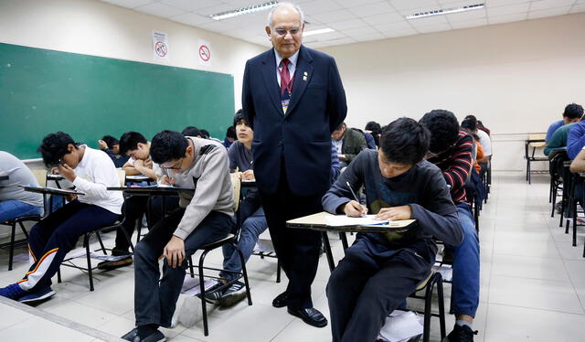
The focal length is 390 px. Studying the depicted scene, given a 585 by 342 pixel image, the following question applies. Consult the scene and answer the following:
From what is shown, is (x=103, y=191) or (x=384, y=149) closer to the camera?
(x=384, y=149)

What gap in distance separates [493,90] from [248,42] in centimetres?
519

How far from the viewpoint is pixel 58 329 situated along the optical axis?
187 cm

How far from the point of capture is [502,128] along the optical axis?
7.96 meters

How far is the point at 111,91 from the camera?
5312 millimetres

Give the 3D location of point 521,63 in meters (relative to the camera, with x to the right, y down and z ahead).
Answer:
(4.57, -2.14, 7.70)

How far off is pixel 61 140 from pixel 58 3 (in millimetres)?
3055

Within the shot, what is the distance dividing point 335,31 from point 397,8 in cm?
167

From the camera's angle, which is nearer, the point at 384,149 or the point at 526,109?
the point at 384,149

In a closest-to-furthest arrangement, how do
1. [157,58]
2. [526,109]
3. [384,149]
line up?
[384,149], [157,58], [526,109]

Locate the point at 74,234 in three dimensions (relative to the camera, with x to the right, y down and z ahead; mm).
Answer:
(-1452, 423, 2572)

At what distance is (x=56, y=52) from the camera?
15.4 ft

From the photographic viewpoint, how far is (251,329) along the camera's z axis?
205cm

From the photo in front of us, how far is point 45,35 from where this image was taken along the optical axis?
4582mm

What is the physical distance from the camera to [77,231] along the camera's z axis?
2.58m

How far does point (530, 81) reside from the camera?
7668 millimetres

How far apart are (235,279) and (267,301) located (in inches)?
11.3

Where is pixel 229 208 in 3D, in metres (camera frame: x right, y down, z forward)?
(-0.36, 0.21, 2.20)

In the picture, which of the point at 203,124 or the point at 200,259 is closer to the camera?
the point at 200,259

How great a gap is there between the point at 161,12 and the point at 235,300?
16.2ft

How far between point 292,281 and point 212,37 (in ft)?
19.9

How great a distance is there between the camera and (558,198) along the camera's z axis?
5156mm

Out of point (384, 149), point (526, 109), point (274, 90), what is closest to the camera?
point (384, 149)
